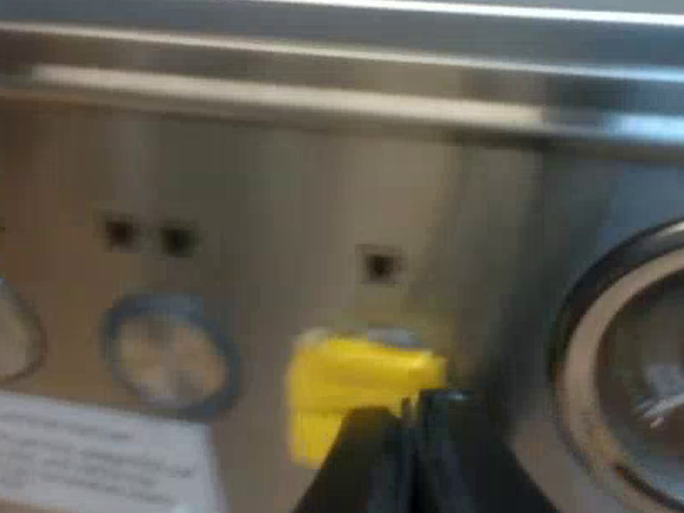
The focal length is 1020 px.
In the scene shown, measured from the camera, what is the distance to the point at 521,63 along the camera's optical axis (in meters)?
0.107

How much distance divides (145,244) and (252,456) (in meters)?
0.036

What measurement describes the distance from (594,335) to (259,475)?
0.185 ft

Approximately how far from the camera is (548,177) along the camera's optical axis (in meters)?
0.113

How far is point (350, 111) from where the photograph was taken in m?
0.115

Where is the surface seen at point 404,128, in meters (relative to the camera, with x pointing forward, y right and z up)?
(0.114, 0.007, 0.014)

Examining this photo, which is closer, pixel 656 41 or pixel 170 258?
pixel 656 41

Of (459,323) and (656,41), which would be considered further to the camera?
(459,323)

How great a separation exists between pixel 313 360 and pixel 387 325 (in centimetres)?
1.0

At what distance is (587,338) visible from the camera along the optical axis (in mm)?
122

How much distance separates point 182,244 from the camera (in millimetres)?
132

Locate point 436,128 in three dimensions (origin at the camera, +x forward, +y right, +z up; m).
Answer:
(0.113, 0.010, 0.014)

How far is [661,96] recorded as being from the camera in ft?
0.345

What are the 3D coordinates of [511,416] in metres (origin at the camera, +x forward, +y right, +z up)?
(0.130, 0.022, -0.020)

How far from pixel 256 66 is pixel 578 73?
1.41 inches

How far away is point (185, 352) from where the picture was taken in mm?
142

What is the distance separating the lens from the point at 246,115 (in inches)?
4.70

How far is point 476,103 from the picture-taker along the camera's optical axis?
0.111 meters

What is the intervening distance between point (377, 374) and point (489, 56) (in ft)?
0.141

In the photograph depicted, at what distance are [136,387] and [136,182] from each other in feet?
0.111
